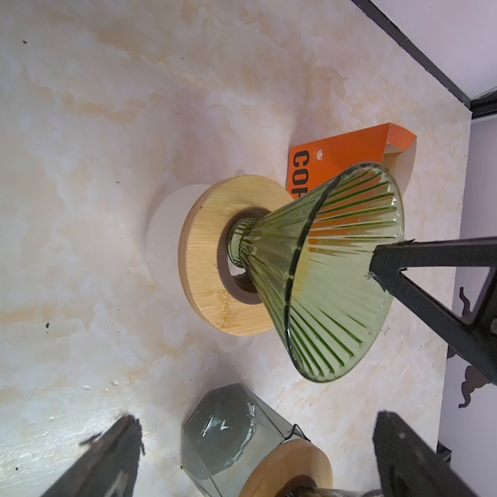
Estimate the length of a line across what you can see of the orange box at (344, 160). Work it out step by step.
True span ≈ 12.3 cm
Opposite edges: (288, 163), (414, 158)
Apparent span = √((414 − 288)² + (163 − 158)²) = 126 px
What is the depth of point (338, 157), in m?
0.291
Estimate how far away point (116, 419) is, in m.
0.252
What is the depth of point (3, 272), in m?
0.201
